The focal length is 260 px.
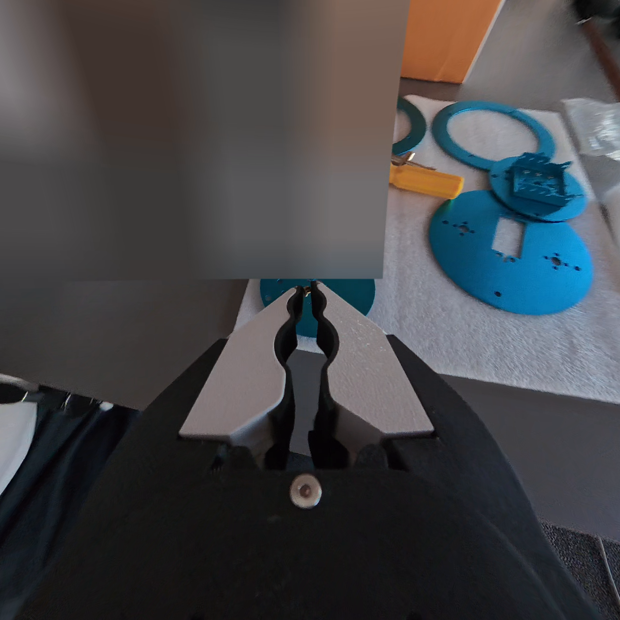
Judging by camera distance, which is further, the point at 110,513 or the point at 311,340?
the point at 311,340

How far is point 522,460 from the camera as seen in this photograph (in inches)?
5.66

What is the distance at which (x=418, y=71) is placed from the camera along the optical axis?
0.314m

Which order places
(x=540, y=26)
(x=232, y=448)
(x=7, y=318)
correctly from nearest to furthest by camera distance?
1. (x=232, y=448)
2. (x=7, y=318)
3. (x=540, y=26)

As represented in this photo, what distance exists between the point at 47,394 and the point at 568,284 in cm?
37.5

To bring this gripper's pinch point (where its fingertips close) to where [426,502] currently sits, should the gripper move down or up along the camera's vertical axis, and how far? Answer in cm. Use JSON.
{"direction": "down", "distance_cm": 4.9}

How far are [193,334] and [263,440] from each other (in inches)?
4.85

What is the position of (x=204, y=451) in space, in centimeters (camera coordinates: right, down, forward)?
(-2.5, 3.3, 6.1)

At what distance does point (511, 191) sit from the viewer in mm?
226

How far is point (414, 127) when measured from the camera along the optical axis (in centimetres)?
26.8

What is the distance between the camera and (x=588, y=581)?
2.117 ft

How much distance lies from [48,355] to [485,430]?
234 millimetres

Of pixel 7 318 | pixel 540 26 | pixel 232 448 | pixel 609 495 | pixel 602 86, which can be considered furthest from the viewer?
pixel 540 26

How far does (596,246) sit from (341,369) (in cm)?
26.0

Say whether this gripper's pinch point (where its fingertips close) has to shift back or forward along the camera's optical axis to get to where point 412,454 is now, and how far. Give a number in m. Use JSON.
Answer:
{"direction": "back", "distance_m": 0.093}

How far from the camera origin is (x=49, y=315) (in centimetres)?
17.9

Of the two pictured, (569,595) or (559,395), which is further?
(559,395)

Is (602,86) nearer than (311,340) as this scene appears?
No

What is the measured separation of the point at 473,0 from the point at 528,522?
1.378 ft

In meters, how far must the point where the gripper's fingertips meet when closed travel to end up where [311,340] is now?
0.038

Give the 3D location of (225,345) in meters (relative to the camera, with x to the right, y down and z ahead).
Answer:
(-0.030, 0.012, 0.093)

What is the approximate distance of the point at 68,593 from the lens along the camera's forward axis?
0.133 feet

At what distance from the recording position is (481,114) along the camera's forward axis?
11.16 inches

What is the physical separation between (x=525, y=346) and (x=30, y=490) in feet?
1.400

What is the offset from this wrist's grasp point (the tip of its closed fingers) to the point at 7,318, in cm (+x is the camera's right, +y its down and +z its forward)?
(-20.5, 1.9, 2.4)

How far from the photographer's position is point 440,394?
0.074 meters

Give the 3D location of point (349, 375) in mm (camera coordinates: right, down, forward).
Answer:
(12, 20, 80)
